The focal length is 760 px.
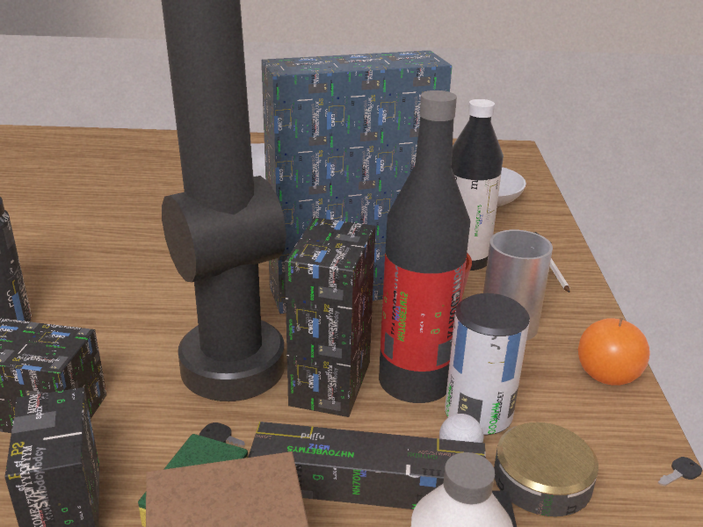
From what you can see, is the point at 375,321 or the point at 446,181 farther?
the point at 375,321

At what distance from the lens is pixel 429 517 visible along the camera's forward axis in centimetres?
47.0

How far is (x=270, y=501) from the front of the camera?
20.38 inches

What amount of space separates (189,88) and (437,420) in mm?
382

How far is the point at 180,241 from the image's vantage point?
2.235 feet

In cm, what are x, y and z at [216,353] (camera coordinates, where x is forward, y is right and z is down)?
(74.3, -13.2, 8.8)

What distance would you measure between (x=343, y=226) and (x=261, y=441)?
0.699ft

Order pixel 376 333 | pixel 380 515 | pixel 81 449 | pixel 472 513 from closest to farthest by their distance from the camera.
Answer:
1. pixel 472 513
2. pixel 81 449
3. pixel 380 515
4. pixel 376 333

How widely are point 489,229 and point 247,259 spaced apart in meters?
0.384

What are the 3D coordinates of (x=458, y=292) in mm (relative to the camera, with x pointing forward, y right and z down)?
(704, 99, 27)

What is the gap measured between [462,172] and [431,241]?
11.01 inches

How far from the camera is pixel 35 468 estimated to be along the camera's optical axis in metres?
0.548

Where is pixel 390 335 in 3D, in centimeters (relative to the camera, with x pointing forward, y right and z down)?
(72.9, 3.8, 7.0)

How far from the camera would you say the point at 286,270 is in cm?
66.5

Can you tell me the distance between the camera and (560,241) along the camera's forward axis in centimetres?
105.6

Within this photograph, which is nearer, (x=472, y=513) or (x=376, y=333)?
(x=472, y=513)

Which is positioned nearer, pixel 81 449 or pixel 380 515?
pixel 81 449

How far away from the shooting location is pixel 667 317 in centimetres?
236.6

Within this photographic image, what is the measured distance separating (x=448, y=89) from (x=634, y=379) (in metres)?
0.354

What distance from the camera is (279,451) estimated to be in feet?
2.077

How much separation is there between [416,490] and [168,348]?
0.335m

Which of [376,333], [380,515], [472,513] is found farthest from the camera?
[376,333]

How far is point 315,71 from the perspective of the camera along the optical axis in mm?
757
